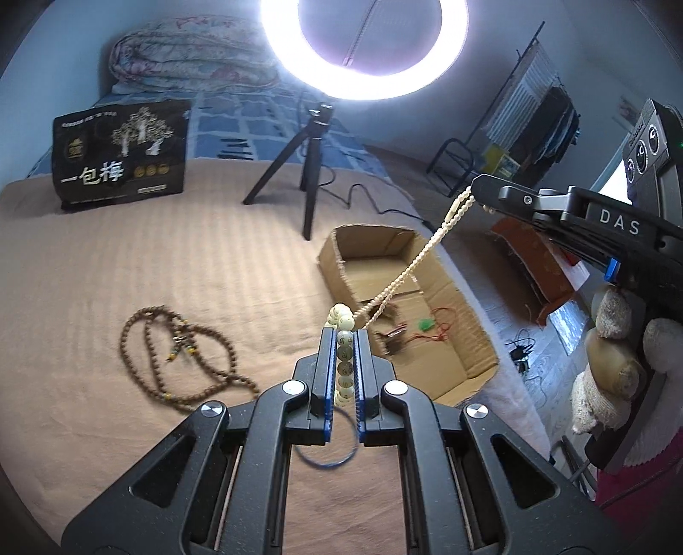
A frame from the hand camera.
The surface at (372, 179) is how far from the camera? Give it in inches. 24.9 in
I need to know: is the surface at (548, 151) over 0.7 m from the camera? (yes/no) Yes
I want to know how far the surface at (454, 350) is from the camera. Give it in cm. 35.5 cm
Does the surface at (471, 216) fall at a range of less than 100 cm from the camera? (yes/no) No
